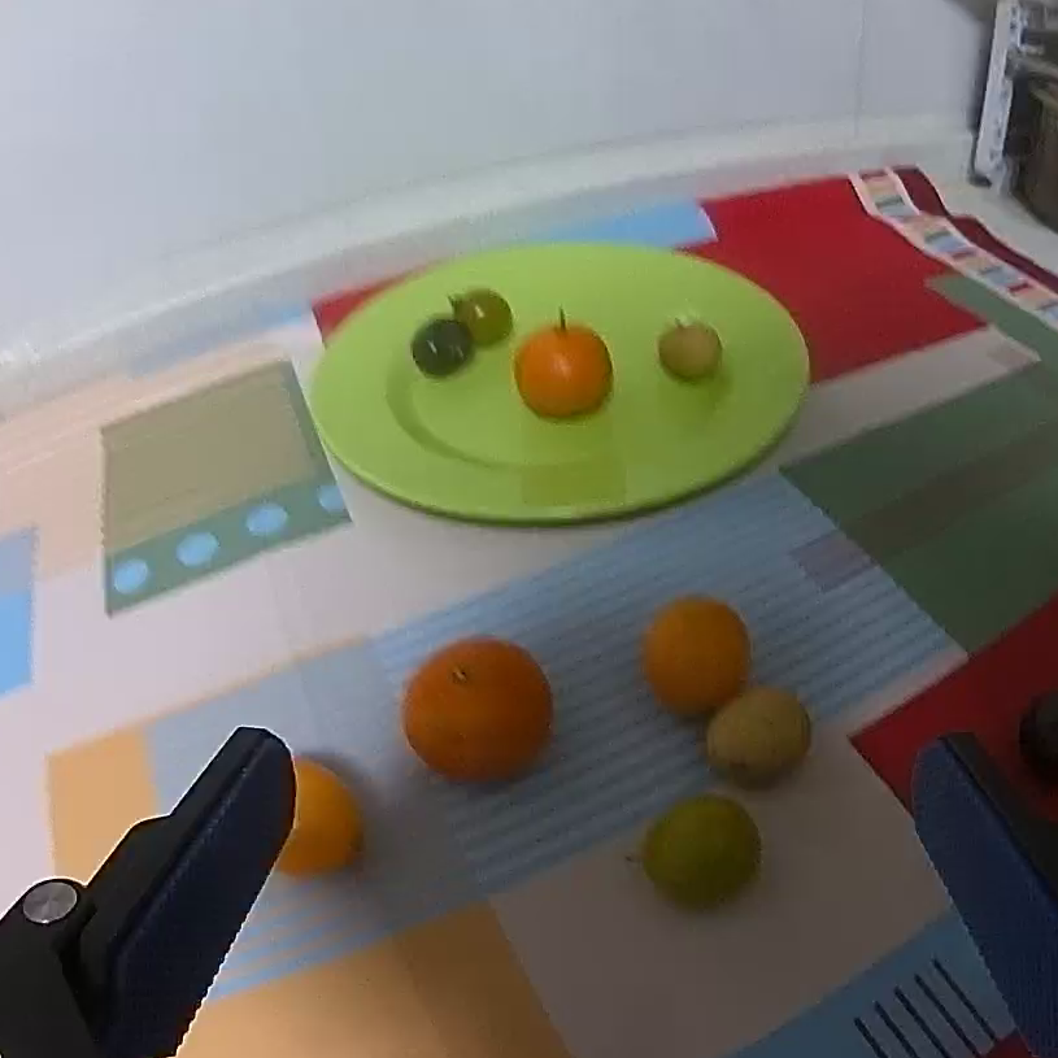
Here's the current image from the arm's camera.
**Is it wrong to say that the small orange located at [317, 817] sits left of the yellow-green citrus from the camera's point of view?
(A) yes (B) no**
B

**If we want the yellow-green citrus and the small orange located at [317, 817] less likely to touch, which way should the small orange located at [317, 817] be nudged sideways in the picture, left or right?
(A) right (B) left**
B

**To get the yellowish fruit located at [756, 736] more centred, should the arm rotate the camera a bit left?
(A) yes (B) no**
B

